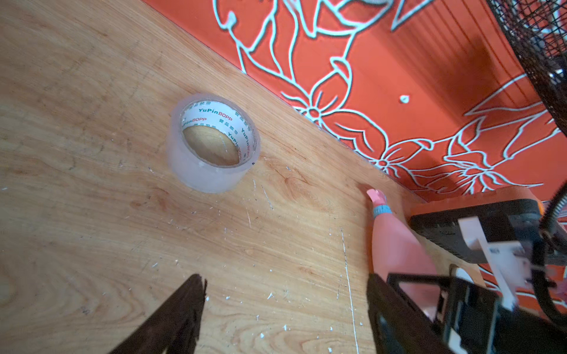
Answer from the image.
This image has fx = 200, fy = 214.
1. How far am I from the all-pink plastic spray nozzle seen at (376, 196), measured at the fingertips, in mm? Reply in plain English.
The distance from the fingertips to the all-pink plastic spray nozzle seen at (376, 196) is 335 mm.
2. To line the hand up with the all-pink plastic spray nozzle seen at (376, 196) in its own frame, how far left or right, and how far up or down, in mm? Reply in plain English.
Aligning the claw with the all-pink plastic spray nozzle seen at (376, 196) in the gripper's own frame takes 173 mm right and 124 mm down.
